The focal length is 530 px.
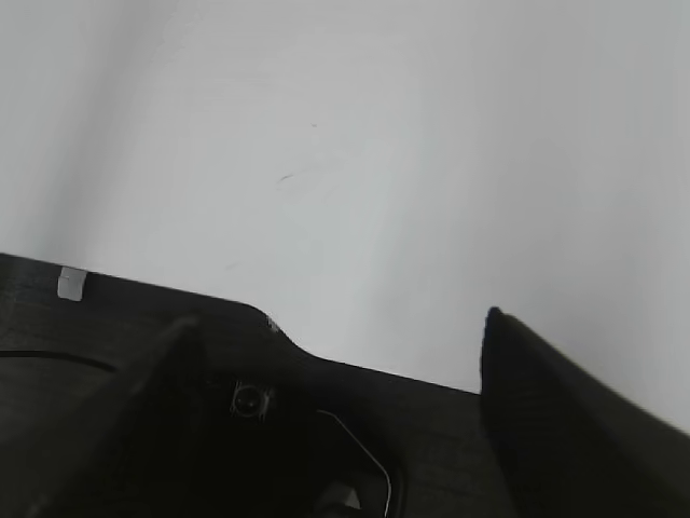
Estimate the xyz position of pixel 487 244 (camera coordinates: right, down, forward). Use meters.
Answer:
(0.095, 0.003, 0.357)

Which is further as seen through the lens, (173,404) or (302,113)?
(302,113)

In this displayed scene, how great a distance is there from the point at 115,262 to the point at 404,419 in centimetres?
76.4

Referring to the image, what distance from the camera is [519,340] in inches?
4.07

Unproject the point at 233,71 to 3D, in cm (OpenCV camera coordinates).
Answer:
(-8.9, -13.2, 41.6)

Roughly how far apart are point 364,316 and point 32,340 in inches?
43.25

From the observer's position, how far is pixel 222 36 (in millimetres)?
425

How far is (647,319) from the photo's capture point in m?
0.332

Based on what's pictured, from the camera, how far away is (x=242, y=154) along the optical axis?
0.399 meters

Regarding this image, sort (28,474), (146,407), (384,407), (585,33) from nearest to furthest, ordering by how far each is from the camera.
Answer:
(28,474)
(146,407)
(585,33)
(384,407)

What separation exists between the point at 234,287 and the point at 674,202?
0.299 metres

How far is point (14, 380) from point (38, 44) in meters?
0.998

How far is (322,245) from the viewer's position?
1.224 ft

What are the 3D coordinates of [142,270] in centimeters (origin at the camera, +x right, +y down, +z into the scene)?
(-14.9, 2.2, 38.8)

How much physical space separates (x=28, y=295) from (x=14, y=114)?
91.5 cm

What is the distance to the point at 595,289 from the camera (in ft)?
1.116

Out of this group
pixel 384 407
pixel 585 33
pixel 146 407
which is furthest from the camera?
pixel 384 407

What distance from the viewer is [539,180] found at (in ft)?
1.189

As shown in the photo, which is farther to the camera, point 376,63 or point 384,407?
point 384,407

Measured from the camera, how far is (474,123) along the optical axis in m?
0.379

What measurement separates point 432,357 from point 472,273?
0.202 ft

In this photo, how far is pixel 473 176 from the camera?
370 millimetres
